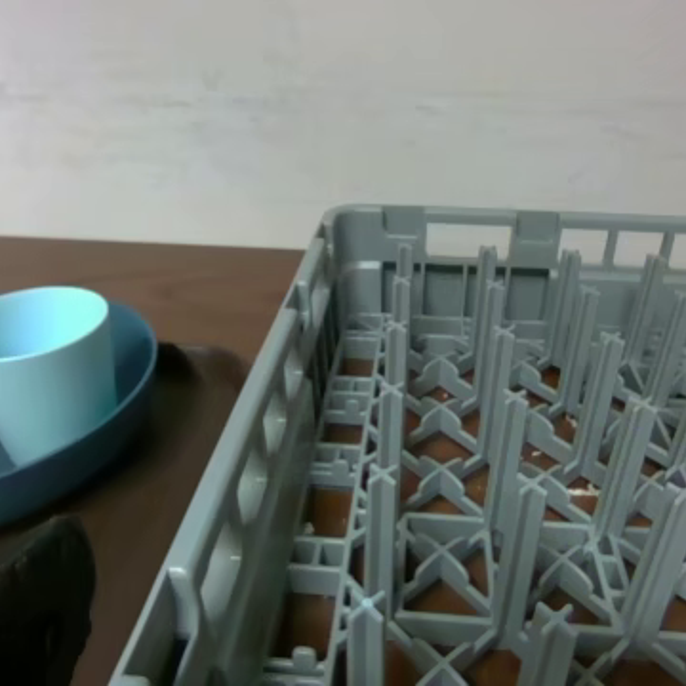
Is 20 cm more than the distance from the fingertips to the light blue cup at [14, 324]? Nope.
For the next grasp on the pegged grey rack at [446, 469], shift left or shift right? Right.
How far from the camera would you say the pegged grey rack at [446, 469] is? 32 cm.
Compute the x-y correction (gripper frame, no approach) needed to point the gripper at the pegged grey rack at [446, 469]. 3 cm right, then 12 cm down.
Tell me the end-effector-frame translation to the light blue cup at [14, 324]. 20 cm left, then 6 cm down, then 23 cm forward.
